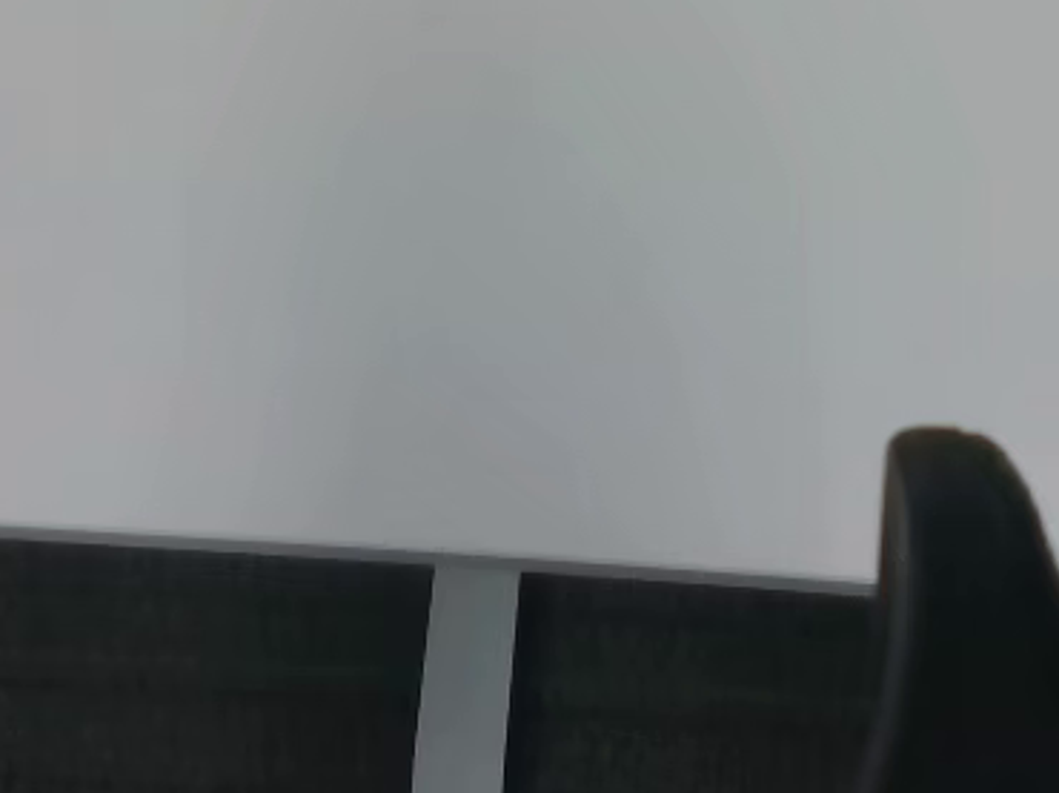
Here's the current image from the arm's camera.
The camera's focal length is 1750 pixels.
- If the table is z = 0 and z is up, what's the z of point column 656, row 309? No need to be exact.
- around 0 inches
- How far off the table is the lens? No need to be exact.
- around 19 inches
